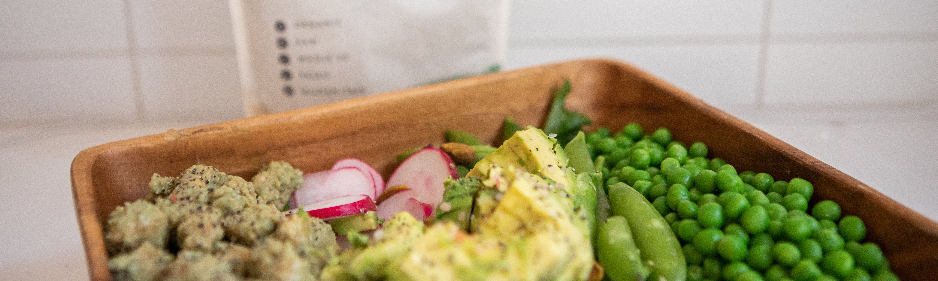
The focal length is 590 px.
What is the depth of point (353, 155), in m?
0.238
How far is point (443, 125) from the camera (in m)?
0.257
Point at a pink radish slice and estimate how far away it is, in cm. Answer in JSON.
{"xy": [338, 207], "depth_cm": 19.3}
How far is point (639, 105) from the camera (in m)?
0.277
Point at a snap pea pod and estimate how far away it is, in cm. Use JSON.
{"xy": [587, 200], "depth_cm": 19.0}
